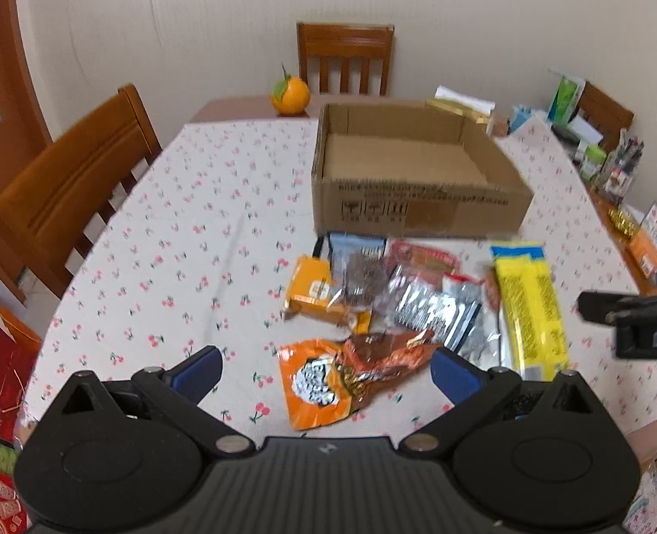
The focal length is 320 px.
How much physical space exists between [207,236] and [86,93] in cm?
164.5

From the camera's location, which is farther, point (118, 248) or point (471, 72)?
point (471, 72)

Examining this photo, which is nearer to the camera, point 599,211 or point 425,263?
point 425,263

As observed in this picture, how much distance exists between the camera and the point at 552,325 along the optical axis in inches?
9.56

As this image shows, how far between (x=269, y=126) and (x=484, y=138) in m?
0.380

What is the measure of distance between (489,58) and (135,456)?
1588mm

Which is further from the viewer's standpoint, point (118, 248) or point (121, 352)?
point (118, 248)

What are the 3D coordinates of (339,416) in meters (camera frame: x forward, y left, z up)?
(0.226, -0.008, -0.114)

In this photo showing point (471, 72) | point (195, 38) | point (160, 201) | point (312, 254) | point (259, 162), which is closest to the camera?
point (312, 254)

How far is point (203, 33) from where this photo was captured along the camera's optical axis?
3.374 feet

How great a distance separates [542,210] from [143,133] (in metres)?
0.729

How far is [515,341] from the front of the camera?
244 millimetres

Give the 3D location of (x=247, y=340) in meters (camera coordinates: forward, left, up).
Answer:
(0.273, 0.072, -0.065)

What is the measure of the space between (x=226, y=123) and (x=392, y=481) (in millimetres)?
659

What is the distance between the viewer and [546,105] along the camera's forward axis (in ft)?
3.856

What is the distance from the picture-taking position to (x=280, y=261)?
337 millimetres

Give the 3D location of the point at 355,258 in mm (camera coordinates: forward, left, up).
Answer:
(286, -24, 7)

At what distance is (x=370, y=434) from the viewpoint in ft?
0.722

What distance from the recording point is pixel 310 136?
1.740 feet

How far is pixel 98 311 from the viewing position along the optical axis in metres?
0.283

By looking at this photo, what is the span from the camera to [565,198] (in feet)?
1.464

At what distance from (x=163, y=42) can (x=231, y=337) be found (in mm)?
1457

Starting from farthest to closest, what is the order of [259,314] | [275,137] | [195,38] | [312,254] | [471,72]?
[471,72]
[195,38]
[275,137]
[312,254]
[259,314]
